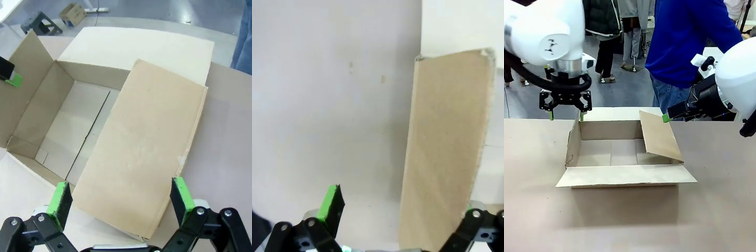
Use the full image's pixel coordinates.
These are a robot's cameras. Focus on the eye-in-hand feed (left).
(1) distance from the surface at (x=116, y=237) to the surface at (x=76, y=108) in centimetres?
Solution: Approximately 31.3 centimeters
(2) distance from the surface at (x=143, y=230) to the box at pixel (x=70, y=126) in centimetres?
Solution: Approximately 31.0 centimeters
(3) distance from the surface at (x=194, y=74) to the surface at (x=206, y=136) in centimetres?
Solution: Approximately 11.8 centimeters
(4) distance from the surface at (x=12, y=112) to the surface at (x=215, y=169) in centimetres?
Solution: Approximately 40.3 centimeters
